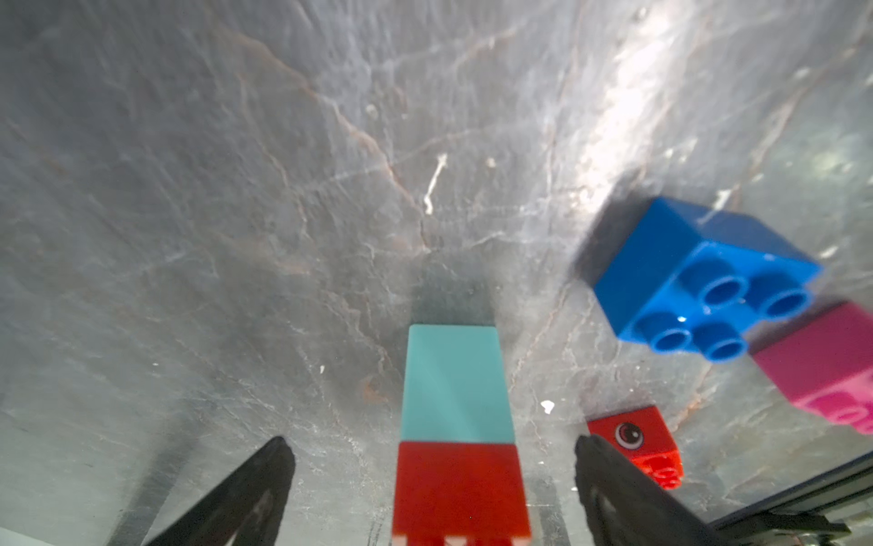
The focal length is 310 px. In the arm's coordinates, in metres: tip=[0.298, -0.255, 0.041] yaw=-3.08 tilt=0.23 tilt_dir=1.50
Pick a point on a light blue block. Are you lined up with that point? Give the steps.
Light blue block: at (456, 396)
Where the gripper would land: (436, 353)
Gap right in the image ≈ 0.006 m
Gap up in the image ≈ 0.017 m, after correcting for the viewing angle (in raw pixels, the point is below the landing spot)
Image right, in the arm's axes = (cos(yaw), sin(yaw)) = (cos(-3.08), sin(-3.08)) = (-0.998, -0.062)
Image up, in the arm's axes = (-sin(yaw), cos(yaw)) = (0.062, -0.998)
Move = gap right × image right + gap up × image up = 0.006 × (-0.998, -0.062) + 0.017 × (0.062, -0.998) = (-0.005, -0.017) m
New position = tip + move = (0.298, -0.255) + (-0.005, -0.017) = (0.293, -0.272) m
Distance to move = √((-0.005)² + (-0.017)²) = 0.018 m
Lined up (within 0.02 m)? 0.018 < 0.02, so yes
